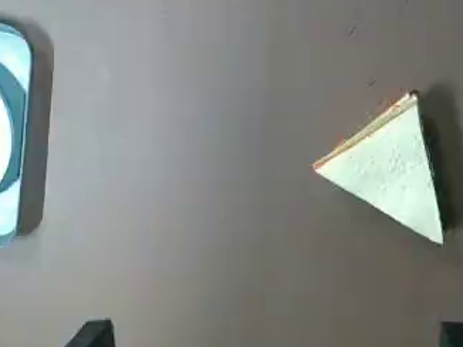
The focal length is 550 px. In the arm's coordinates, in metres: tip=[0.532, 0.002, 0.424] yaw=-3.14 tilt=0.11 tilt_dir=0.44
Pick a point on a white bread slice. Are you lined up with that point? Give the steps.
White bread slice: pixel (381, 165)
Going straight down, the gripper lands at: (343, 123)
Offset right in the picture ≈ 0.038 m
Offset up in the picture ≈ -0.034 m
Picture right, in the arm's axes = (cos(yaw), sin(yaw)) = (cos(-3.14), sin(-3.14)) = (-1.000, -0.002)
Picture up, in the arm's axes = (-sin(yaw), cos(yaw)) = (0.002, -1.000)
Move = offset right × picture right + offset up × picture up = 0.038 × (-1.000, -0.002) + (-0.034) × (0.002, -1.000) = (-0.038, 0.034) m
Target = tip + move = (0.532, 0.002) + (-0.038, 0.034) = (0.494, 0.036) m
Length of the move = √((-0.038)² + 0.034²) = 0.051 m
Lined up (within 0.02 m)? 0.051 ≥ 0.02, so no
